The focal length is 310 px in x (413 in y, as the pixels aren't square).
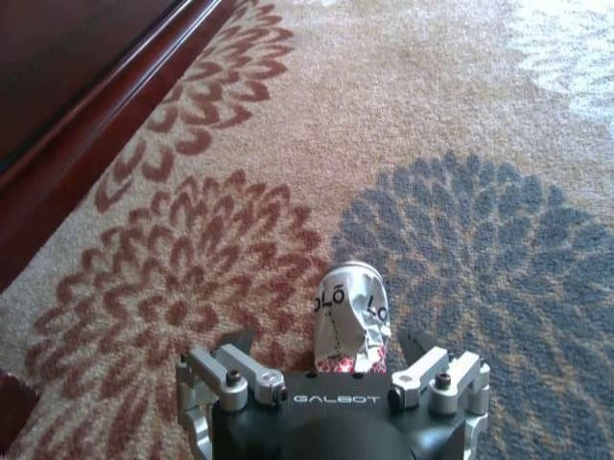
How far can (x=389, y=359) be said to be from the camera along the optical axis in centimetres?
23.8

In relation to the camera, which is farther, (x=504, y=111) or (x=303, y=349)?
(x=504, y=111)

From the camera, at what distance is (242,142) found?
0.423 meters

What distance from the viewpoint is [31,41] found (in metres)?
0.365

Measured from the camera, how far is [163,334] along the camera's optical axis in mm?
281

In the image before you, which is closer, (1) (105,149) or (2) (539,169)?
(2) (539,169)

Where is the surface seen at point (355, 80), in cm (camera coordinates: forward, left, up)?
(46.4, -6.7, 17.2)

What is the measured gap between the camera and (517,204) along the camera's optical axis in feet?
0.976

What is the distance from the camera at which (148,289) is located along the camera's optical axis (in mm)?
312

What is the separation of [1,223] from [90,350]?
177 mm

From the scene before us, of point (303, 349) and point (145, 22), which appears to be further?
point (145, 22)

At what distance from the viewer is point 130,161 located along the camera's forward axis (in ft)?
1.440

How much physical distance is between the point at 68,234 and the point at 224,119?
226mm

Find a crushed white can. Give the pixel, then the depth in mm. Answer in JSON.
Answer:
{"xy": [350, 321], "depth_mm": 207}

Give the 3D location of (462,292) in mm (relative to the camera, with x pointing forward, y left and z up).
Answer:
(258, -127, -37)

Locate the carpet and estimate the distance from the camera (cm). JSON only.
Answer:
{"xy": [480, 145], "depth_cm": 34.9}

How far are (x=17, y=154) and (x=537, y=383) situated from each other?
53.5 centimetres

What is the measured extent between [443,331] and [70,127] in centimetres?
47.4

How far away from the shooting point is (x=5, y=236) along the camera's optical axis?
0.347 m
